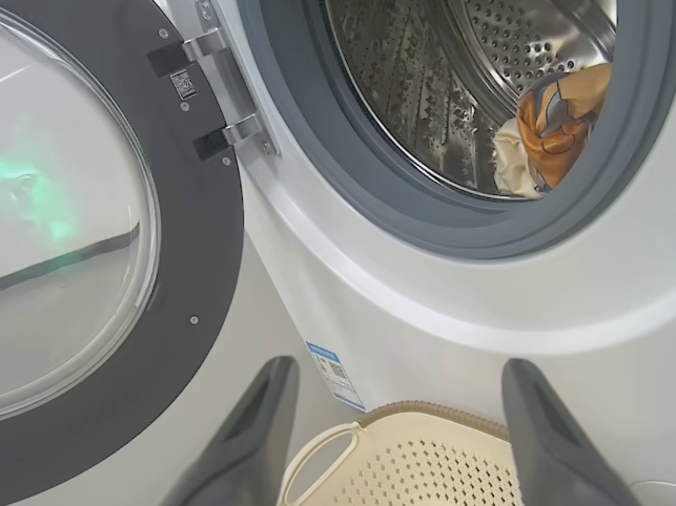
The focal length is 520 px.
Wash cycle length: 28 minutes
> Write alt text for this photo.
A gripper faces an open front-loading washing machine with some cloth left inside.
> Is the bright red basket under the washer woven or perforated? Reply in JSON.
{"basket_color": "cream, not red", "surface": "perforated"}
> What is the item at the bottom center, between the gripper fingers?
a laundry basket
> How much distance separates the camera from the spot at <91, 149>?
439 mm.
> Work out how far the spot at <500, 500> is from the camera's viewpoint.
470 mm.
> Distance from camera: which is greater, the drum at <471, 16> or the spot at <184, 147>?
The drum at <471, 16>.
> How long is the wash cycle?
28 minutes
